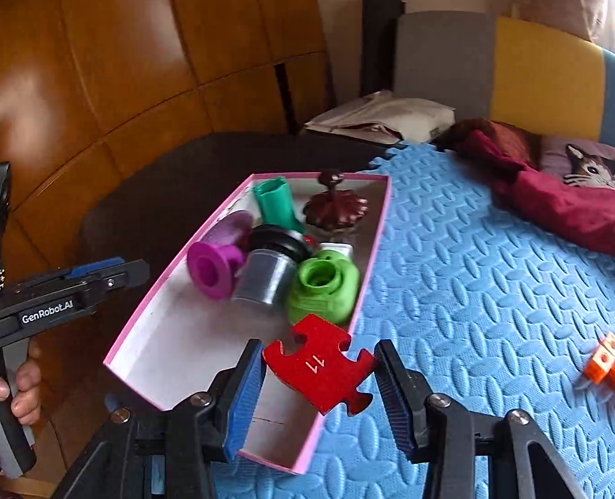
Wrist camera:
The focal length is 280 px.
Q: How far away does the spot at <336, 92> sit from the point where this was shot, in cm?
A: 136.7 centimeters, roughly.
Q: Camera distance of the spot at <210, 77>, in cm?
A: 86.2 centimeters.
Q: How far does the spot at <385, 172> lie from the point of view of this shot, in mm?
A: Maybe 373 millimeters.
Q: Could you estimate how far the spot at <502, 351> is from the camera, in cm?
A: Somewhere near 16.3 centimeters.
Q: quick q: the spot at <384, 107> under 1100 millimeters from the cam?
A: yes
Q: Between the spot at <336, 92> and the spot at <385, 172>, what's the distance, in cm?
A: Somewhere around 125.2 centimeters.
